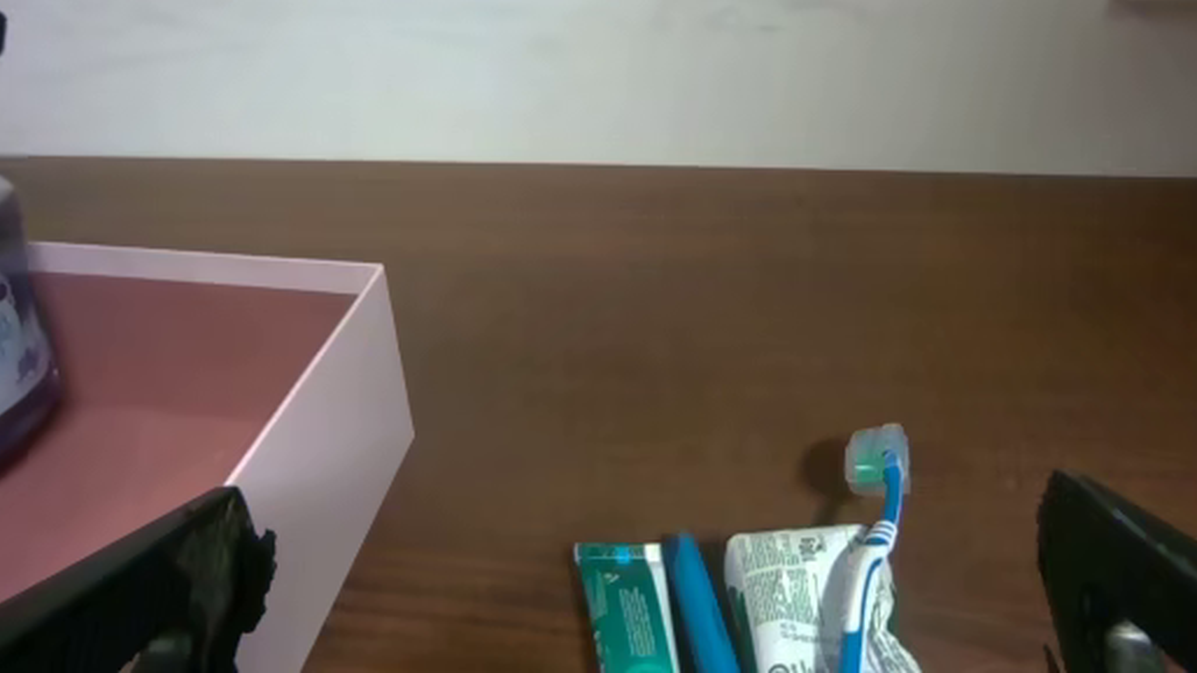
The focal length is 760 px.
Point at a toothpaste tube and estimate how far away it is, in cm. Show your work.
Position in the image: (620, 569)
Endpoints: (591, 613), (667, 602)
Apparent span = √((667 - 591)² + (613 - 602)²) = 77 px
Physical span ≈ 2.6 cm
Distance = focal length × physical span / apparent span = 760 × 2.6 / 77 = 25.7 cm
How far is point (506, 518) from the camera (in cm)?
30.9
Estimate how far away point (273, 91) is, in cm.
61.4
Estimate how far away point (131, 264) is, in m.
0.33
